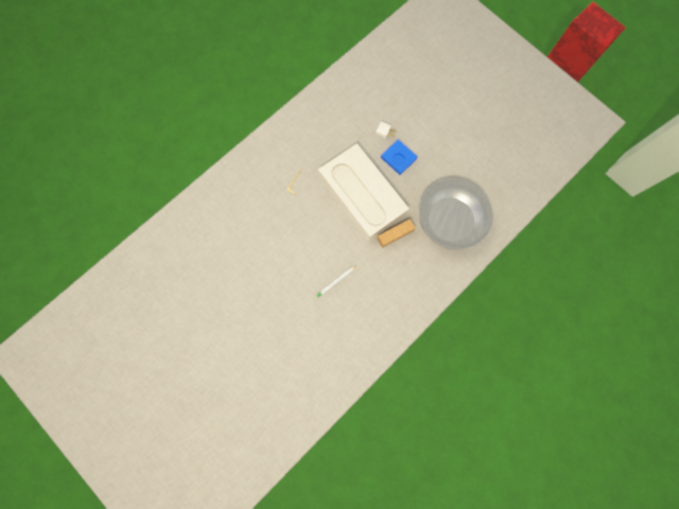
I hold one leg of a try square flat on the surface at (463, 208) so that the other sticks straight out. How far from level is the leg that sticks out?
Approx. 88 degrees.
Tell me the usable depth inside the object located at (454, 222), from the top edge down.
Approx. 42mm.
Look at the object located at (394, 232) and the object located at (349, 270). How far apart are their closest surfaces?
Approx. 74mm.
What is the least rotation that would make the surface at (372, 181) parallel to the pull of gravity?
Approx. 90 degrees.
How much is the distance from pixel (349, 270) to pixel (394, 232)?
Approx. 132mm.
